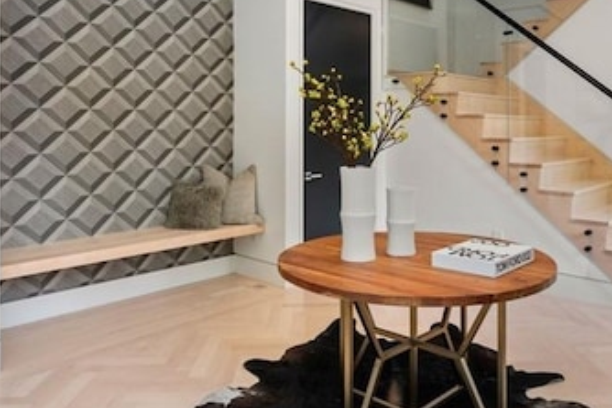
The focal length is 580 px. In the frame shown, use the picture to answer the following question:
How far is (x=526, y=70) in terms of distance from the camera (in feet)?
15.1

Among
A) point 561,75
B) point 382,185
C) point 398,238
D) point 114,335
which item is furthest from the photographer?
point 382,185

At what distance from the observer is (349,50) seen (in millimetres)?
5069

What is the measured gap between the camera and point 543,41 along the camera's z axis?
15.6 feet

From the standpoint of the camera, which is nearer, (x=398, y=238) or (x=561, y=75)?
(x=398, y=238)

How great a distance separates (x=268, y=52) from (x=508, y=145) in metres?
2.10

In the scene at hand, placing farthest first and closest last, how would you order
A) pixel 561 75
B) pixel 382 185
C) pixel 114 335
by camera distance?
pixel 382 185, pixel 561 75, pixel 114 335

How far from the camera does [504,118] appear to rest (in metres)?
4.65

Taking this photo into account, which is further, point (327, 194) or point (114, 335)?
point (327, 194)

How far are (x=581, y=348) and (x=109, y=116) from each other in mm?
3526

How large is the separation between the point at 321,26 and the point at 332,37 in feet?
0.50

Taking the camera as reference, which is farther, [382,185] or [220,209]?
[382,185]

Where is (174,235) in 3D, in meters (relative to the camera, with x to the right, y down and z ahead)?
(-0.94, 0.21, 4.35)

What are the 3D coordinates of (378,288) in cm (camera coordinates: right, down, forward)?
(25, 28, 194)

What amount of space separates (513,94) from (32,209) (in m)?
3.71

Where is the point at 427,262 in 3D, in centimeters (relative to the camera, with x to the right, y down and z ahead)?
(48, 23, 226)

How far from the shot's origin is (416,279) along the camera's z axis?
6.71 feet

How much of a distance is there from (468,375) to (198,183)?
3099mm

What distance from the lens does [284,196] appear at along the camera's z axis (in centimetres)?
468

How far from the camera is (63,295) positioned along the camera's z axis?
4.22 m

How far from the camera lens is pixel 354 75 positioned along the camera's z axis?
5.16m

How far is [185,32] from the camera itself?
4.65m

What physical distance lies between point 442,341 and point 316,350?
0.71m
